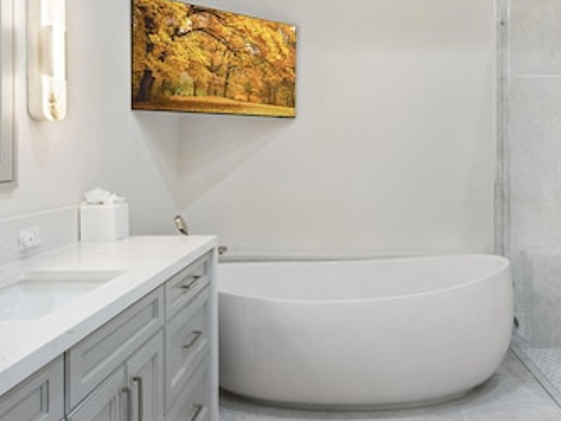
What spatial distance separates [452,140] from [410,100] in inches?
14.3

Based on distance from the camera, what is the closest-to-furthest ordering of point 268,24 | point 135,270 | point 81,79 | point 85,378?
1. point 85,378
2. point 135,270
3. point 81,79
4. point 268,24

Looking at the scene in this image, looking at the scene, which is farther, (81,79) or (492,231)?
(492,231)

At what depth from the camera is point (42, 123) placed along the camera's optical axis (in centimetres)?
224

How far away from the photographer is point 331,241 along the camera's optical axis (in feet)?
12.5

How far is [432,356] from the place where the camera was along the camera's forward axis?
2723 mm

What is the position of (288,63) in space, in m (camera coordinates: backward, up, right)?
(-3.66, 0.90, 0.05)

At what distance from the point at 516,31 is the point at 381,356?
1966mm

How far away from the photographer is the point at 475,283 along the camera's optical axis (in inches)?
110

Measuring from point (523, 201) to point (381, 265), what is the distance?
890 millimetres

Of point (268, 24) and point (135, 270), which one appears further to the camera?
point (268, 24)

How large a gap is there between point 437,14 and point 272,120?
4.01ft

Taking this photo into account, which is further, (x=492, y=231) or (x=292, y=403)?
(x=492, y=231)

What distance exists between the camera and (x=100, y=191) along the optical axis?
2.52 meters

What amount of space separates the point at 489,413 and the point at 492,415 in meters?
0.02

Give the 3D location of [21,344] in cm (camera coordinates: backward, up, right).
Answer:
(-115, -23, -45)

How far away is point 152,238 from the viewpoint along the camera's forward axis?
2.57 metres

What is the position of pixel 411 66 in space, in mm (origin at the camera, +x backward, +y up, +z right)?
(-3676, 893, 816)

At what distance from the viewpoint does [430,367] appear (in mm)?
2733

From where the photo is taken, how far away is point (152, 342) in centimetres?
182

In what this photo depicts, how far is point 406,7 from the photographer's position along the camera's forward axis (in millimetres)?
3653

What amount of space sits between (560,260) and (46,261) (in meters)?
2.19

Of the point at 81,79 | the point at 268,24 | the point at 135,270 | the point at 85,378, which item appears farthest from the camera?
the point at 268,24
